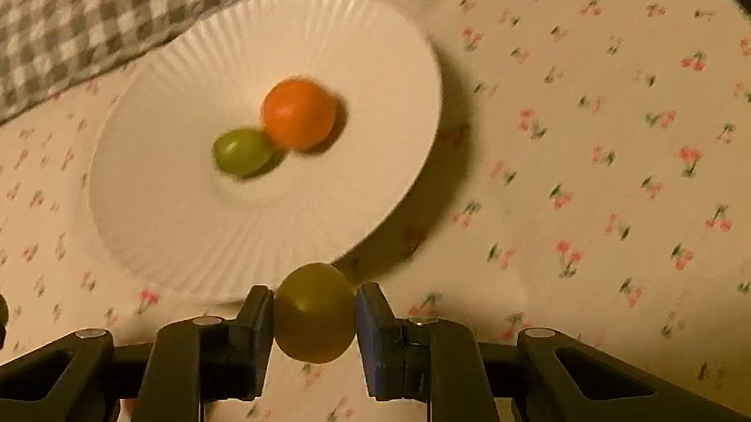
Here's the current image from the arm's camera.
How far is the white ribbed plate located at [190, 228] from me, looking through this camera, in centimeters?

29.0 centimeters

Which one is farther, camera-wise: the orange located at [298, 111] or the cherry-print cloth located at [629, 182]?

the orange

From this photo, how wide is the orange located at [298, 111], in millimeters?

40 millimeters

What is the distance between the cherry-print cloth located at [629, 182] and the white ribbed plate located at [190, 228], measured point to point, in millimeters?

233 millimeters

